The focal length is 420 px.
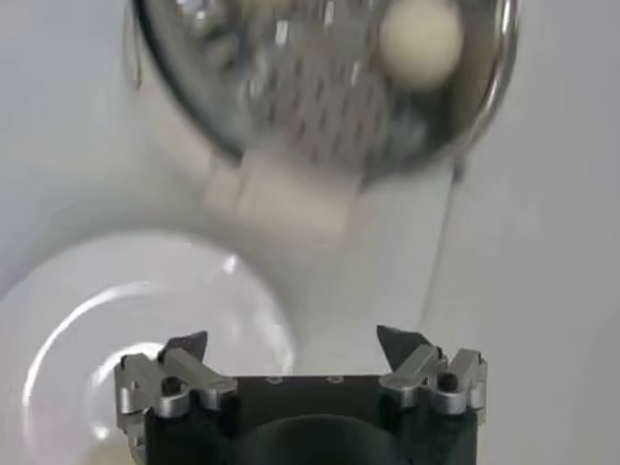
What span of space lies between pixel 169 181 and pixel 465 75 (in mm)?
290

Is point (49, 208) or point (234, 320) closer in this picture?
point (49, 208)

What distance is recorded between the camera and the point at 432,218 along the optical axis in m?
0.594

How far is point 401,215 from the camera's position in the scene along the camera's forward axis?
1.863ft

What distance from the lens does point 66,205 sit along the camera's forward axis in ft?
1.215

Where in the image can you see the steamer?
[324, 115]

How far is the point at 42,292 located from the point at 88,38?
9.54 inches

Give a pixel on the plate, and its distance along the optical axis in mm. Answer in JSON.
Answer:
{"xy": [121, 317], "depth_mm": 387}

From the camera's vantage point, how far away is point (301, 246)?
0.492 metres

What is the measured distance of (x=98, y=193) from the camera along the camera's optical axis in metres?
0.385

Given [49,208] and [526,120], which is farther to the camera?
[526,120]

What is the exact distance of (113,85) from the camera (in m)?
0.395

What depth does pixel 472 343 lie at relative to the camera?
24.34 inches

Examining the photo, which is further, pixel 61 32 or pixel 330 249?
pixel 330 249

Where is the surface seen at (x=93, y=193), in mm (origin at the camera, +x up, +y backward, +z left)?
(38, -383, 206)

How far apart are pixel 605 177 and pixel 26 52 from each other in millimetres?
864

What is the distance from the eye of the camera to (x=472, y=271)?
0.622 m

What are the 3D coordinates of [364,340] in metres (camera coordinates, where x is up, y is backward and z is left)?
(-0.136, -0.532, -0.068)

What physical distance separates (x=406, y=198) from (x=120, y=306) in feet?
1.245
